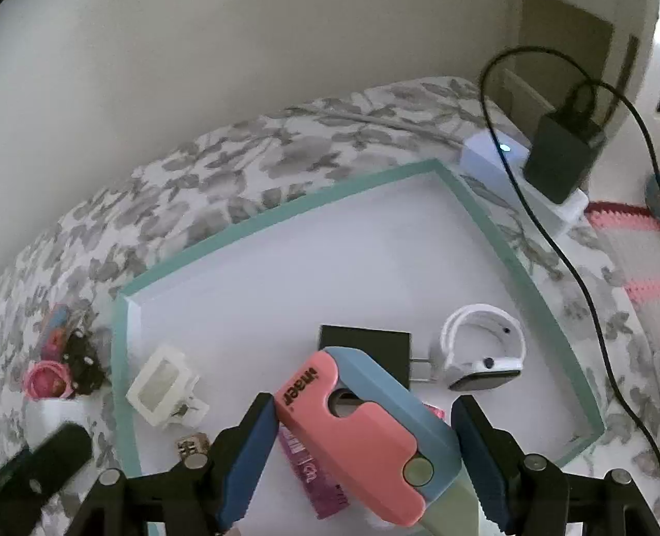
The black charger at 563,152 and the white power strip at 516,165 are 6.0 centimetres apart.
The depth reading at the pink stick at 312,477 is 15.1 centimetres.
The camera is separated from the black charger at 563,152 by 16.7 centimetres.
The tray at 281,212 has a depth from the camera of 24.6 centimetres.
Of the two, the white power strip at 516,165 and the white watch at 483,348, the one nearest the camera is the white watch.
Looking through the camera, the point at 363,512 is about 14.3 centimetres away.
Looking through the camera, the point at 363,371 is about 11.1 centimetres away.
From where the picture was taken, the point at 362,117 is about 34.1 centimetres away.
